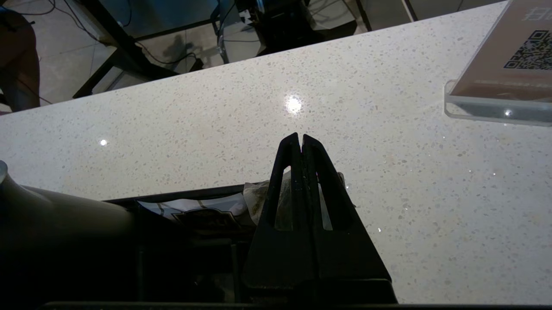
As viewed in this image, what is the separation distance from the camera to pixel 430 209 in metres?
0.272

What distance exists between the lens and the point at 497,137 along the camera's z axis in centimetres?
28.1

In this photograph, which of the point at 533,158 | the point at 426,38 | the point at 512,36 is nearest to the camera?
the point at 512,36

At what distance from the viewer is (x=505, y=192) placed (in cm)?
26.4

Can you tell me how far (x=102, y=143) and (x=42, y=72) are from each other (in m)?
1.801

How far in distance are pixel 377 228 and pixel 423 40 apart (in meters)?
0.234

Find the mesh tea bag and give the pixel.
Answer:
[258, 200]

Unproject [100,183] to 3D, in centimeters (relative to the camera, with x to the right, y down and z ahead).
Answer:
(-22.3, 3.2, 34.8)

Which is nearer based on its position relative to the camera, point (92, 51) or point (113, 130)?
point (113, 130)

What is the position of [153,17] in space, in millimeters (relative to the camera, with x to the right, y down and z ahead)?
(-665, -751, 1484)

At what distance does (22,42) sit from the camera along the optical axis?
0.931 meters

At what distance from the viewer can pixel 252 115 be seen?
0.346 metres

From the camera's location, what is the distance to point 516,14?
20.6cm

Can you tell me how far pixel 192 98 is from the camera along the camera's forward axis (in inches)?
14.63

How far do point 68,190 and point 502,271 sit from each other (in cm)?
47.9

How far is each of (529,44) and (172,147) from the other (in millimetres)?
364

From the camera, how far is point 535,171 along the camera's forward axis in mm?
265

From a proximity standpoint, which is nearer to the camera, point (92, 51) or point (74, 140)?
point (74, 140)
